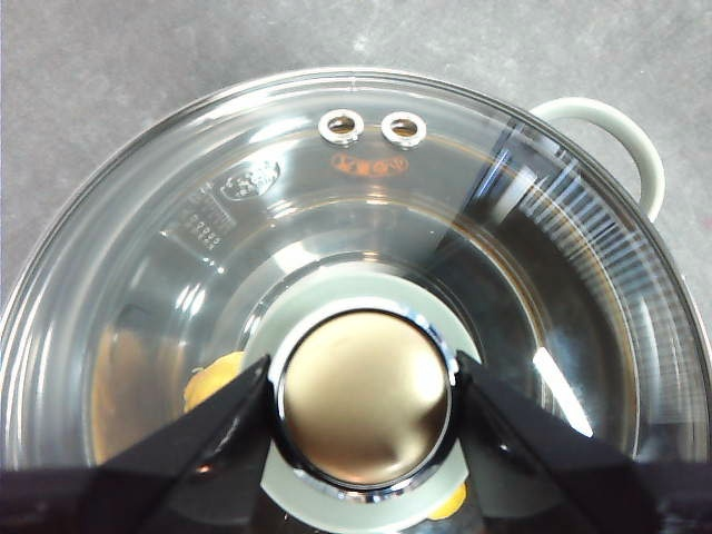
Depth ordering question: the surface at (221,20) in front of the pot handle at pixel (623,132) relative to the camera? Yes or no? no
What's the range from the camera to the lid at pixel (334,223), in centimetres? 19.3 cm
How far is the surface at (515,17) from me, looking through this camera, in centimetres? 36.6 cm
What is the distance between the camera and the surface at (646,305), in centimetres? 17.3 cm
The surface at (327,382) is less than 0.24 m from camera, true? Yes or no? yes
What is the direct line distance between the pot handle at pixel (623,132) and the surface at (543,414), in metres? 0.173 m
